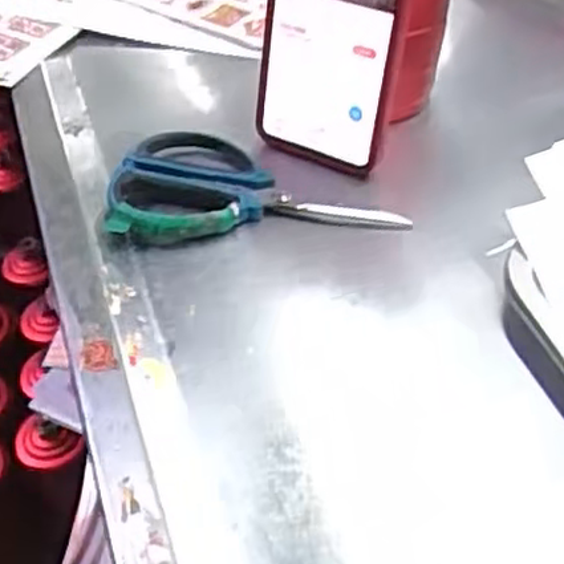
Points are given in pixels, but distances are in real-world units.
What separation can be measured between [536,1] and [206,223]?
37.0cm

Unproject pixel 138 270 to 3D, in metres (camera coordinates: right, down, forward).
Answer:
(-0.076, -0.006, 0.454)

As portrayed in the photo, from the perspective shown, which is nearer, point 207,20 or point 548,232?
point 548,232

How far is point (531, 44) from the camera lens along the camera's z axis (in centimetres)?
64.7

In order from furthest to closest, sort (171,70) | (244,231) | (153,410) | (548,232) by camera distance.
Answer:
(171,70)
(244,231)
(548,232)
(153,410)

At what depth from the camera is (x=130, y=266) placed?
0.456 meters

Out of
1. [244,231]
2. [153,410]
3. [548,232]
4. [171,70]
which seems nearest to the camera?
[153,410]

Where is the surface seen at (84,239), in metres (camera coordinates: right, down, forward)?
(-0.107, -0.023, 0.465)

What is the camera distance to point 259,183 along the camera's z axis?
19.42 inches

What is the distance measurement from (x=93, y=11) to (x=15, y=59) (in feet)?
0.302

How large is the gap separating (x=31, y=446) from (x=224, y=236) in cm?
50.9

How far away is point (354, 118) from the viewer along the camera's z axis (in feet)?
1.642

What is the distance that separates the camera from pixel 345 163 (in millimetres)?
509

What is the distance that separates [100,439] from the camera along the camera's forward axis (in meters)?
0.371

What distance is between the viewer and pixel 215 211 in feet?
1.540

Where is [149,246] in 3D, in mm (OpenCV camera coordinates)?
(-71, -19, 461)

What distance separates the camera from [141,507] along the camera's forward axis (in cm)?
34.9

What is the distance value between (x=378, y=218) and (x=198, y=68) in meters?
0.223

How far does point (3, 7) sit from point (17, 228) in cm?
54.6

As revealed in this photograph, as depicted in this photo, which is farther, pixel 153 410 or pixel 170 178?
pixel 170 178

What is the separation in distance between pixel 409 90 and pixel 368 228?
0.112m

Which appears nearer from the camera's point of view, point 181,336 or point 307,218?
point 181,336

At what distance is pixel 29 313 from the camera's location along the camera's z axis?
100.5 centimetres
